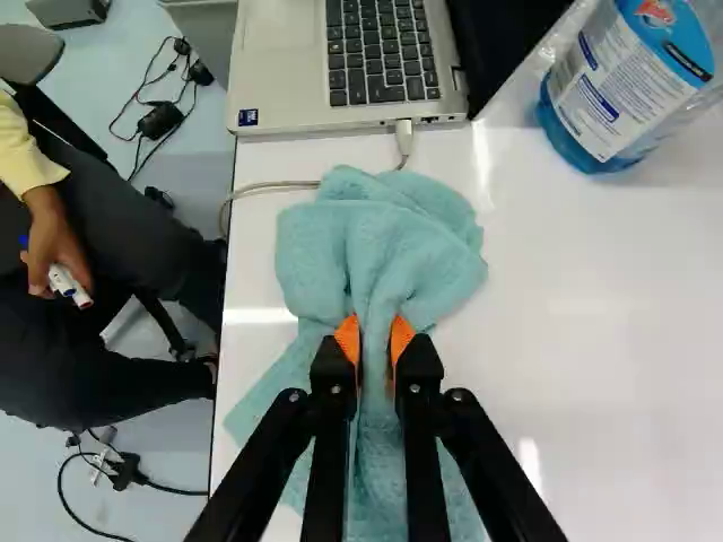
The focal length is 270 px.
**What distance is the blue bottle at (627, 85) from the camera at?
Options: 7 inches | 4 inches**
7 inches

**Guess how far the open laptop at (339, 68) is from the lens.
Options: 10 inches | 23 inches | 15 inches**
10 inches

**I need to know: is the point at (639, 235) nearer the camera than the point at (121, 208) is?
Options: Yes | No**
Yes

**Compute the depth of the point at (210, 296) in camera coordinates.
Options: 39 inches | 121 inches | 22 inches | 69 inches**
22 inches

